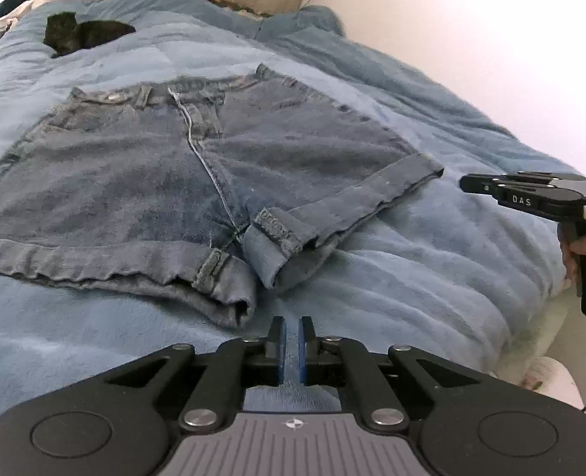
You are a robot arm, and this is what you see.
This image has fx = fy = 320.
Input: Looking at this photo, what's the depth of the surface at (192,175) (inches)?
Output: The camera is 9.8 in from the surface at (192,175).
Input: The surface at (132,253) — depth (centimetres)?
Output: The surface at (132,253) sits about 18.4 cm away.
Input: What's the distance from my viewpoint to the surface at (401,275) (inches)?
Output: About 8.7 in from the camera.
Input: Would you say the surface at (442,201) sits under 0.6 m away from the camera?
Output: Yes
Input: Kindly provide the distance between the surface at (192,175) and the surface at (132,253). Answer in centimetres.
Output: Around 9.1 cm.
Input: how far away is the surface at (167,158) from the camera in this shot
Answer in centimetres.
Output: I'd estimate 26.2 cm.
